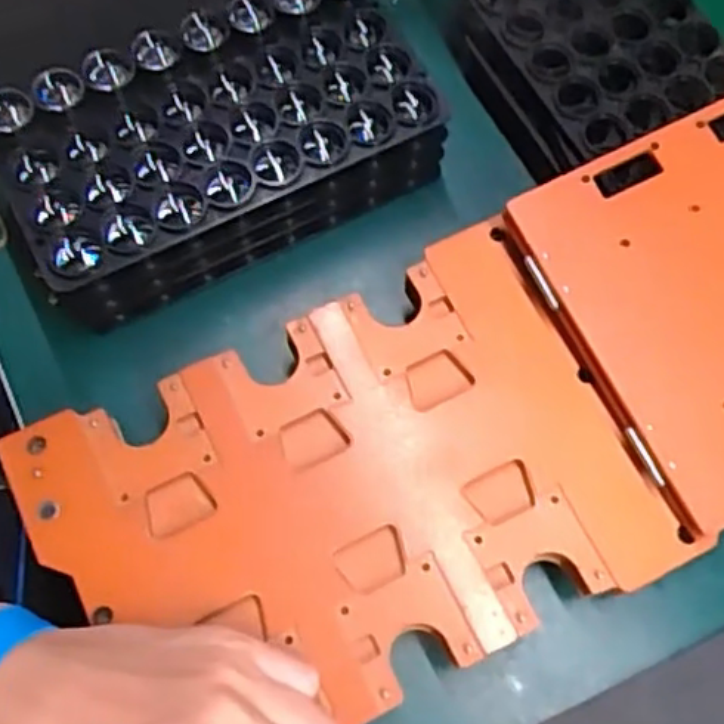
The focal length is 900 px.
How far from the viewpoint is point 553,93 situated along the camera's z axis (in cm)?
43.2

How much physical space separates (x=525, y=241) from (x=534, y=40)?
0.391 ft

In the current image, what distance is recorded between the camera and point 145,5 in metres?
0.487

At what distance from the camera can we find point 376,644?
0.355 m

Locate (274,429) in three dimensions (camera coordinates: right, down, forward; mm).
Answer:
(-37, 28, 384)

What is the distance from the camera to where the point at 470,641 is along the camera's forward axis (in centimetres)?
35.4

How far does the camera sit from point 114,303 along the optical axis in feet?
1.373

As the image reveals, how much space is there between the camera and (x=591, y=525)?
36.8 centimetres

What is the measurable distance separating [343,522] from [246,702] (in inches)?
3.35

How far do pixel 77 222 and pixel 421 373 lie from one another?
0.534 ft

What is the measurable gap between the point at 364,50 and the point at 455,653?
27.2 cm

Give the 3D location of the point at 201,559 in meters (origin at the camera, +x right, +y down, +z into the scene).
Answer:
(-0.064, 0.078, 0.365)

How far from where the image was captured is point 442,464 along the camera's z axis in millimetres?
379

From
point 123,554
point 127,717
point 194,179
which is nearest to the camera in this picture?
point 127,717

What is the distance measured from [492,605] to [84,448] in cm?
17.7

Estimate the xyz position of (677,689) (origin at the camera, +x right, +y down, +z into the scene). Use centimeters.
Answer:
(13.0, 13.4, 37.5)

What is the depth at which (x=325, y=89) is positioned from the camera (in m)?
0.417

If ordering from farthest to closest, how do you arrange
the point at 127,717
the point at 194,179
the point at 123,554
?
the point at 194,179 → the point at 123,554 → the point at 127,717

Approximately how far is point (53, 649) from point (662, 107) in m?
0.355

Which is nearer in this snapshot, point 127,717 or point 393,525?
point 127,717

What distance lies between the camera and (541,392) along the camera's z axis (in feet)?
1.280

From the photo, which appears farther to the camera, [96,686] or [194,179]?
[194,179]
